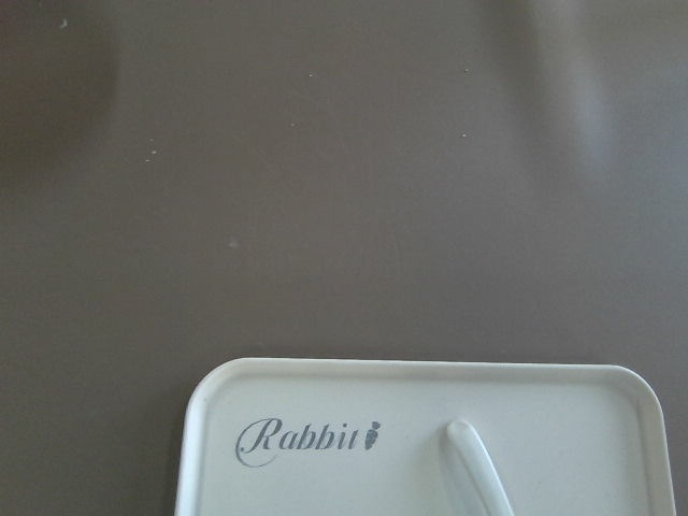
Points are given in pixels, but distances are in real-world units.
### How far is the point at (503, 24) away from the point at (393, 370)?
299 millimetres

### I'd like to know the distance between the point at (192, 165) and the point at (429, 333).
198 millimetres

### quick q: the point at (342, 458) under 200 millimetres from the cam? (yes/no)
no

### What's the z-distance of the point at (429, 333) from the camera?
336 millimetres

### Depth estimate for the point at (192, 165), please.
343 millimetres

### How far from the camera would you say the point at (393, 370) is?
323 millimetres

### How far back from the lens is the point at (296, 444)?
304 millimetres

